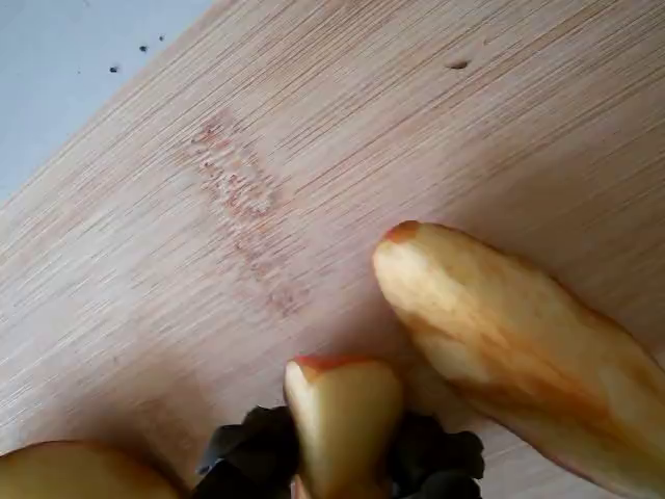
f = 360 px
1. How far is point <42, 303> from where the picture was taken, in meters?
0.140 m
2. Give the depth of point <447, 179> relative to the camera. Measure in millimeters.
108 mm
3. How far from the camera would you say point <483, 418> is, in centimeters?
12.6 cm
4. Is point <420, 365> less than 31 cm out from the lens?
Yes
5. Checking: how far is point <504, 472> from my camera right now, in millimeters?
128 mm
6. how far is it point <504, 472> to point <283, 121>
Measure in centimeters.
14.2 cm
